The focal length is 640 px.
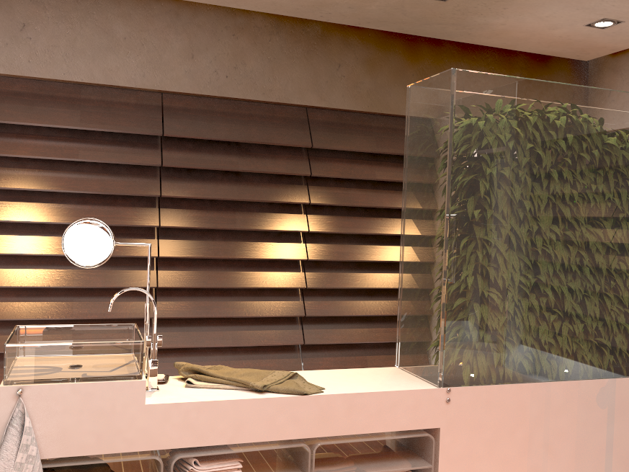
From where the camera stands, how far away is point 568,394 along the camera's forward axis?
2.62 metres

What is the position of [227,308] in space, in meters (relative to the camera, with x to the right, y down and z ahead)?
(-0.57, 0.47, 4.14)

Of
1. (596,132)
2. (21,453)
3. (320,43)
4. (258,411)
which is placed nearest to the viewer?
(21,453)

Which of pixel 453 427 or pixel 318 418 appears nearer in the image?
pixel 318 418

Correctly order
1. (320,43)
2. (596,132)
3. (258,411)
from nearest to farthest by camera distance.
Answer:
(258,411) → (596,132) → (320,43)

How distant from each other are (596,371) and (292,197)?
2.22 meters

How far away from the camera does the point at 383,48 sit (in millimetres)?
4511

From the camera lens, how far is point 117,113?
3.90 metres

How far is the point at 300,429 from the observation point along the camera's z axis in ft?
7.32

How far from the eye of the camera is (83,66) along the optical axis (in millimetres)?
3841

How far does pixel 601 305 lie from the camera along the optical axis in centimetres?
266

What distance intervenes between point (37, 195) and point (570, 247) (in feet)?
9.69

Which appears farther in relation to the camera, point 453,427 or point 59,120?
point 59,120

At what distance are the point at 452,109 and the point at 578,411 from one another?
4.42 feet

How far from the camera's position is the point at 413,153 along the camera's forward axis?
104 inches

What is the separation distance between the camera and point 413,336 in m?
2.60

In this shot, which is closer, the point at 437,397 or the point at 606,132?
the point at 437,397

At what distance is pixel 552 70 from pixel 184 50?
2.86 metres

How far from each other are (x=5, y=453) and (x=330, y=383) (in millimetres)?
1110

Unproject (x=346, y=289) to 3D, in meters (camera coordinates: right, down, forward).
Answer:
(0.23, 0.37, 4.50)

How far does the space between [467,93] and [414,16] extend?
5.63ft

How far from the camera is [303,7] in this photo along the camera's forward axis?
3837mm

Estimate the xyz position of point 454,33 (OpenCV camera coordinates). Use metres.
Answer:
(0.93, -1.35, 4.24)
